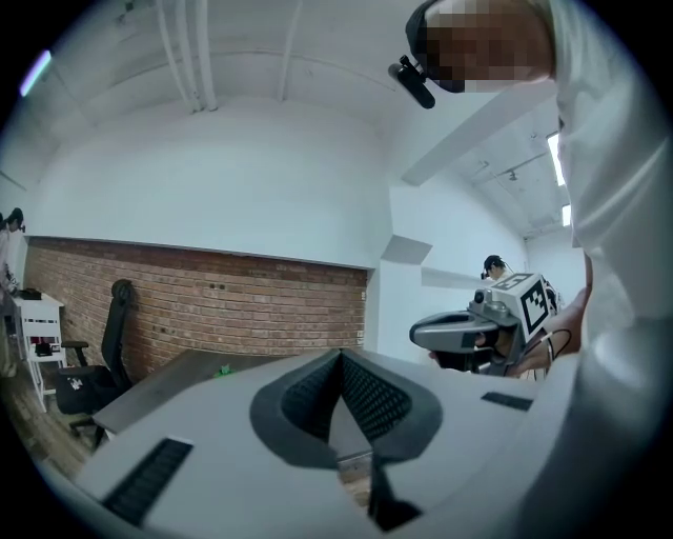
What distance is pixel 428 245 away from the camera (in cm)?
109.3

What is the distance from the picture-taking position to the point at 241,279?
3.192ft

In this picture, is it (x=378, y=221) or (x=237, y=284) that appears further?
(x=378, y=221)

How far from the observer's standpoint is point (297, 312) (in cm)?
106.6

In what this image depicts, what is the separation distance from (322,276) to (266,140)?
47.25 inches

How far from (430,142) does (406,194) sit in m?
0.41

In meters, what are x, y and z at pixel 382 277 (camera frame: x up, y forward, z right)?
(-0.056, 1.093, 0.318)

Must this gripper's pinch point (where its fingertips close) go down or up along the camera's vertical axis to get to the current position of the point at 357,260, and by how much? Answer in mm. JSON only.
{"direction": "up", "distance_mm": 117}

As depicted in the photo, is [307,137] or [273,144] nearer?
[273,144]

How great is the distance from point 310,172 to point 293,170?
0.13m

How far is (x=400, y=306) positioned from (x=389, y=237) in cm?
51.1

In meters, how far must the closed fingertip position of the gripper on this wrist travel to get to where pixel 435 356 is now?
0.20

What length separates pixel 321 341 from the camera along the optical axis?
1091 millimetres

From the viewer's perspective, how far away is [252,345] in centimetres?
93.7

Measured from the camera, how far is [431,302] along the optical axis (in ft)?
4.66

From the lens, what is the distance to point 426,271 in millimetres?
1383

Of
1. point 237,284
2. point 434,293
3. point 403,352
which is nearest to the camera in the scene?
point 237,284

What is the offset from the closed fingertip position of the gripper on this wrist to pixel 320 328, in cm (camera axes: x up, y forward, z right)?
(-37.7, 99.1, -13.0)

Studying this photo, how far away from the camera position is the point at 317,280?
1.14 m

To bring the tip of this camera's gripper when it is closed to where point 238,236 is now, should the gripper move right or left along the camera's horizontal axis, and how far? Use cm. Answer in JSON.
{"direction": "left", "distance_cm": 62.0}

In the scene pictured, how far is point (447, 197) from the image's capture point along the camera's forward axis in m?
1.64

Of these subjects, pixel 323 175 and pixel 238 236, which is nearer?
pixel 238 236

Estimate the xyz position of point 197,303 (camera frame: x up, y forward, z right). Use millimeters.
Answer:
(-230, 849, -938)

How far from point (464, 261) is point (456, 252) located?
17.6cm

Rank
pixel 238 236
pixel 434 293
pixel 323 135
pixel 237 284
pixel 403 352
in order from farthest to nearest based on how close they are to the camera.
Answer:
pixel 434 293
pixel 323 135
pixel 403 352
pixel 237 284
pixel 238 236

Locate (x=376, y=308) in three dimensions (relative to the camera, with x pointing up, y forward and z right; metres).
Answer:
(-0.280, 1.085, 0.281)

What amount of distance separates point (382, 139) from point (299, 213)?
4.130 ft
